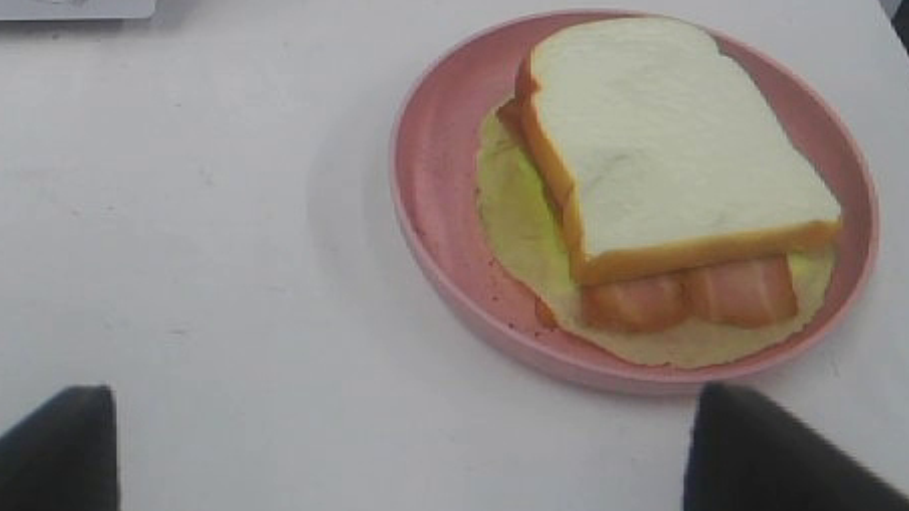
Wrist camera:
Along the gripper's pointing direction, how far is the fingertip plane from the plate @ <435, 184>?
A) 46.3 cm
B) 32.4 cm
B) 32.4 cm
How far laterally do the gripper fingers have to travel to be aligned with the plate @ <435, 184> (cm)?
2.0 cm right
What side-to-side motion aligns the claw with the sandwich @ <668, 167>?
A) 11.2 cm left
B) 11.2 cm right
B) 11.2 cm right
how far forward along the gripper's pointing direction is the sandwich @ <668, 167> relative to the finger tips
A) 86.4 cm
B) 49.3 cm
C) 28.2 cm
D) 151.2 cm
C) 28.2 cm
